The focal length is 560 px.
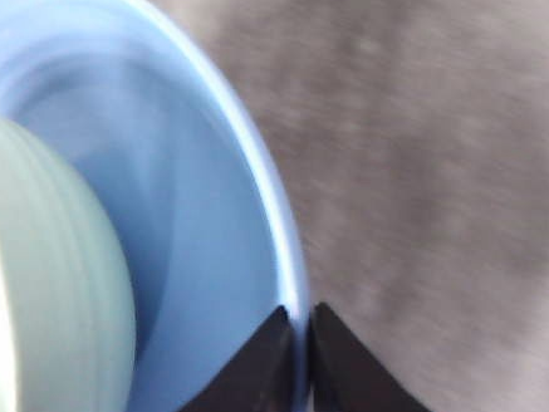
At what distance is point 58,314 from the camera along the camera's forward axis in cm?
12.0

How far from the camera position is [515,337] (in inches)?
7.04

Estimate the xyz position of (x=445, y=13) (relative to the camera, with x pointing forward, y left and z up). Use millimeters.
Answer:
(210, -64, 73)

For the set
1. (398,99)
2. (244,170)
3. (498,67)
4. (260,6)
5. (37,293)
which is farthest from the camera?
(260,6)

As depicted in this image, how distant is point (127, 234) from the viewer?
17.1cm

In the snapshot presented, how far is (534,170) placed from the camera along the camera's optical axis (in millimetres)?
182

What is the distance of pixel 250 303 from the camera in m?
0.139

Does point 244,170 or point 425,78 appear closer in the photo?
point 244,170

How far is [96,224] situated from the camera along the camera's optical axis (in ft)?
0.481

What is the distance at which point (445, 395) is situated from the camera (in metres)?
0.190

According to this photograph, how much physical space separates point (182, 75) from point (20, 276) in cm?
6.3

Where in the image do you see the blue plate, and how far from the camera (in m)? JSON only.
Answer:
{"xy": [204, 253], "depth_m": 0.152}

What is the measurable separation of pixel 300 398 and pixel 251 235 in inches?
1.68

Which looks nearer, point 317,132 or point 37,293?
point 37,293

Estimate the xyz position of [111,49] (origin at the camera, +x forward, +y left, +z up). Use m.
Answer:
(0.161, 0.046, 0.044)

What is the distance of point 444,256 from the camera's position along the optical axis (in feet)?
0.643

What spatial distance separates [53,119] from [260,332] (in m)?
0.112

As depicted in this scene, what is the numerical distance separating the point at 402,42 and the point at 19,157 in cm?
14.8
